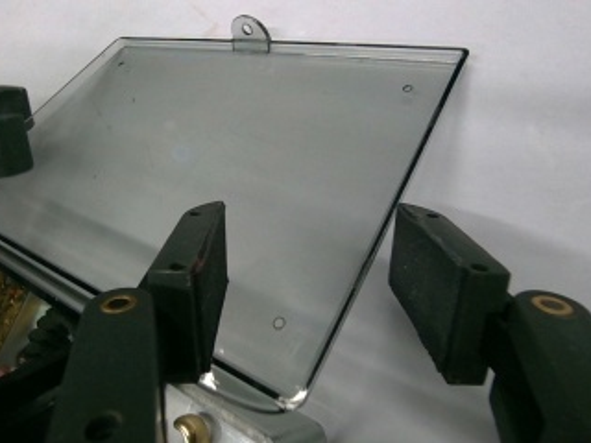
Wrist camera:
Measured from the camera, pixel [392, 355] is 0.118 metres away.
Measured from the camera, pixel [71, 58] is 0.240 metres away.
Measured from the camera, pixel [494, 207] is 0.121 metres away.
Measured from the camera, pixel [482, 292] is 0.071 metres away.
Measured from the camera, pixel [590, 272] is 0.107 metres away.
